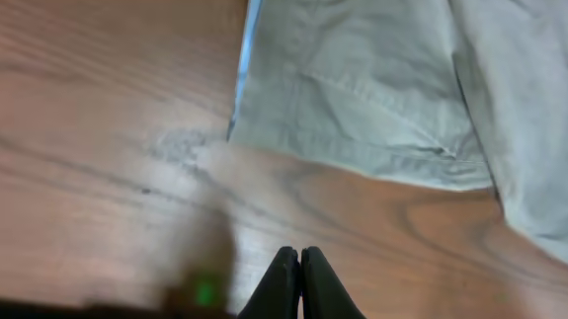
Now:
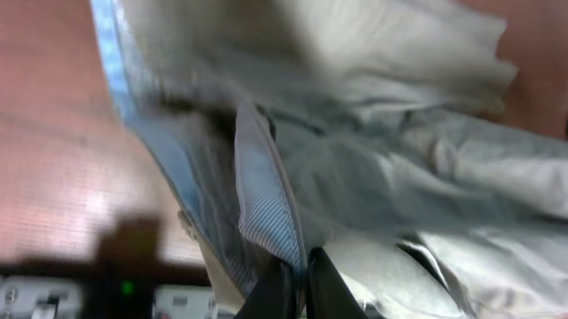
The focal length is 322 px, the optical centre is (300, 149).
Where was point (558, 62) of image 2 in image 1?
out of view
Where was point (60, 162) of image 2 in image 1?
[120, 210]
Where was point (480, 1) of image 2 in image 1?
out of view
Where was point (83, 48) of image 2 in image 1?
[139, 71]
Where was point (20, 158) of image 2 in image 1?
[77, 205]
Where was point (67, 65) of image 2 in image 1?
[121, 94]
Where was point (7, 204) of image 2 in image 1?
[69, 253]
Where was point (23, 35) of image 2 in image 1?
[66, 56]
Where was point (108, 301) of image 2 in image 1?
out of view
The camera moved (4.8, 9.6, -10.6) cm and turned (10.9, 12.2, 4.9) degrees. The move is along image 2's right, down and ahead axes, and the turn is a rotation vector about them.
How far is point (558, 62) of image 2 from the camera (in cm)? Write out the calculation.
Same point in image 1: out of view, so can't triangulate
Estimated depth ≈ 60.0 cm
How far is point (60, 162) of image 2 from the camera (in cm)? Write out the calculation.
Same point in image 1: (120, 210)
Lens distortion: small
With the camera's turn undone = (120, 210) rotated by (-10.9, -12.2, -4.9) degrees = (9, 316)
Shift in y = 316 - 162 = 154 px
Pixels from centre = 316 - 149 = 167 px
Depth = (focal length * move down - pixels from centre * move ahead) / shift = (322 * 9.6 - 167 * (-10.6)) / 154 = (3091.2 - (-1770.2)) / 154 = 4861.4 / 154 = 31.6 cm
